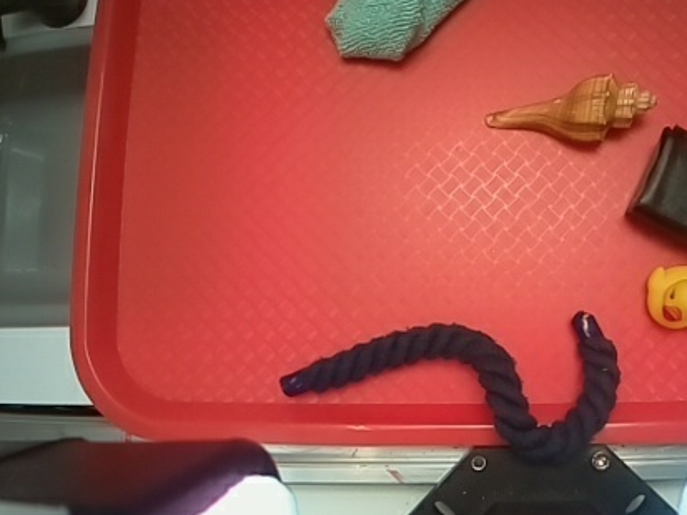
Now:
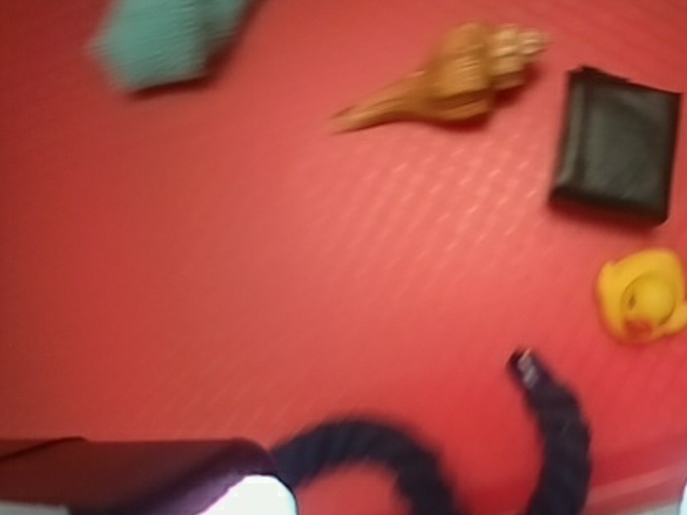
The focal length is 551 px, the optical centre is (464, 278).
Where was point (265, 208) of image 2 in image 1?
[423, 166]
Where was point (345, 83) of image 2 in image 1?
[503, 94]
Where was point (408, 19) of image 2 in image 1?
[559, 60]
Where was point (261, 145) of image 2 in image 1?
[432, 121]
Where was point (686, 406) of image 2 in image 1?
out of view
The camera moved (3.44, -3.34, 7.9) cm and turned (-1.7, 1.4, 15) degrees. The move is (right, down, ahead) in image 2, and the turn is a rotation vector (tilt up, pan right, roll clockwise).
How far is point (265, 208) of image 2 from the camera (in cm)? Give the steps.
In image 1: (423, 166)
Lens distortion: small
With the camera's turn undone = (423, 166) rotated by (1.7, -1.4, -15) degrees = (379, 165)
Parallax in x = 379 - 265 = 114 px
Pixels from centre = 379 - 464 = -85 px
Depth = (focal length · move right - pixels from centre · move ahead) / parallax = (551 · 3.44 - (-85) · 7.9) / 114 = (1895.44 - (-671.5)) / 114 = 2566.94 / 114 = 22.5 cm
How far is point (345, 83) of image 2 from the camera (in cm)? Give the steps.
In image 1: (503, 94)
Lens distortion: small
With the camera's turn undone = (503, 94) rotated by (1.7, -1.4, -15) degrees = (438, 74)
Parallax in x = 438 - 345 = 93 px
Pixels from centre = 438 - 464 = -26 px
Depth = (focal length · move right - pixels from centre · move ahead) / parallax = (551 · 3.44 - (-26) · 7.9) / 93 = (1895.44 - (-205.4)) / 93 = 2100.84 / 93 = 22.6 cm
